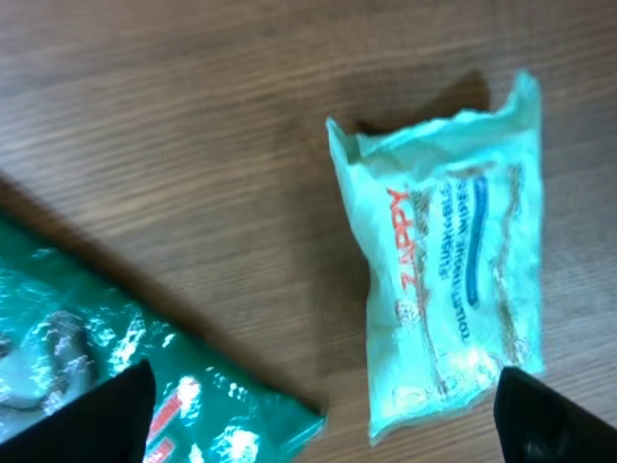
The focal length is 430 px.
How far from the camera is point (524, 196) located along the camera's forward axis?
0.140 m

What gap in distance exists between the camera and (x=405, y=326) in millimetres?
145

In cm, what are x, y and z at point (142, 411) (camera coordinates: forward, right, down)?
(9.0, -3.4, 3.7)

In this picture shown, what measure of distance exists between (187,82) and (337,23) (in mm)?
55

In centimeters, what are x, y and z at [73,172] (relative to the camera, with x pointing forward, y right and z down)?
(15.0, -8.1, -2.0)

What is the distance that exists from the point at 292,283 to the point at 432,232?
0.062m

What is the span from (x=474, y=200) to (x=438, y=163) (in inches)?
0.65

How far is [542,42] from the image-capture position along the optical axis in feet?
0.515

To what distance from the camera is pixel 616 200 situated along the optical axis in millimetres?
180

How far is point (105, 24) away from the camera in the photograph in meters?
0.138

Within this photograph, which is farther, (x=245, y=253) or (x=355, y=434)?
(x=355, y=434)

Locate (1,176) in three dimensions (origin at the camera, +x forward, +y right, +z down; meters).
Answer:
(0.147, -0.104, -0.019)

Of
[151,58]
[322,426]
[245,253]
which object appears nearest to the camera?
[151,58]

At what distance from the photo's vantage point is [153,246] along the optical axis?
0.161 metres

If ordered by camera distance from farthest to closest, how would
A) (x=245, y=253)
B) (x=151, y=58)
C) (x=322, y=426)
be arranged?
1. (x=322, y=426)
2. (x=245, y=253)
3. (x=151, y=58)

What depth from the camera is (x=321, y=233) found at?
0.550 ft

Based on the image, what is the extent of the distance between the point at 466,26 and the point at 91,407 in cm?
16.1

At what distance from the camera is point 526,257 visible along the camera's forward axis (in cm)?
15.0

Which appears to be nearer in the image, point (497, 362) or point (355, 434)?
point (497, 362)

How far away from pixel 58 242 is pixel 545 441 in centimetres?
15.9

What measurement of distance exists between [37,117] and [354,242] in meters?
0.119

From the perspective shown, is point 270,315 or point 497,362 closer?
point 497,362

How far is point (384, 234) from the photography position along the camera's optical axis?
13.5cm
